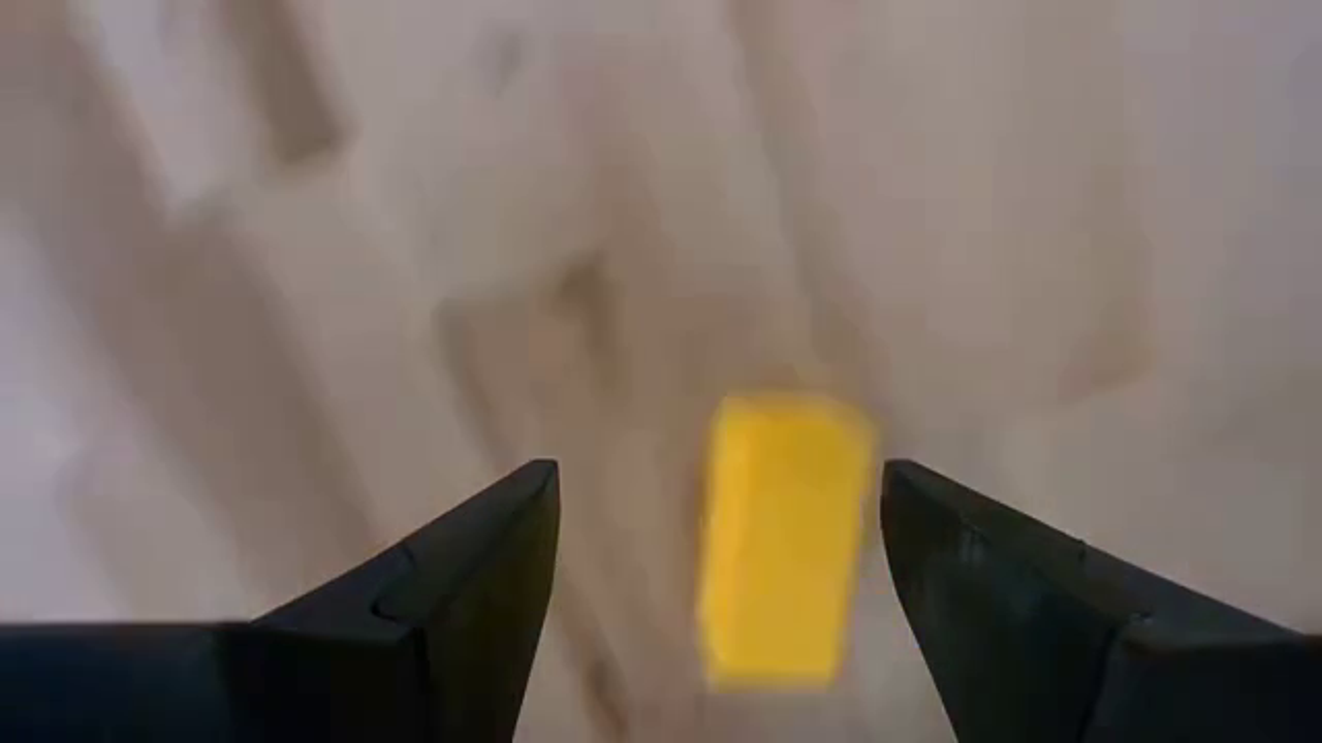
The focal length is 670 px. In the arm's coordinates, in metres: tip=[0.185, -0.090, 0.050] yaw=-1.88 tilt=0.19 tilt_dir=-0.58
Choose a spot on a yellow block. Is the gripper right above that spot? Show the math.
Yellow block: at (781, 535)
Spot straight below the gripper: (693, 409)
Gap right in the picture ≈ 0.016 m
Gap up in the picture ≈ -0.020 m
Picture right, in the arm's axes = (cos(yaw), sin(yaw)) = (cos(-1.88), sin(-1.88)) = (-0.304, -0.953)
Picture up, in the arm's axes = (-sin(yaw), cos(yaw)) = (0.953, -0.304)
Move = gap right · picture right + gap up · picture up = 0.016 · (-0.304, -0.953) + (-0.020) · (0.953, -0.304) = (-0.024, -0.009) m
New position = tip + move = (0.185, -0.090) + (-0.024, -0.009) = (0.161, -0.099) m
Distance to move = √((-0.024)² + (-0.009)²) = 0.026 m
Lined up (within 0.02 m)? 0.026 ≥ 0.02, so no
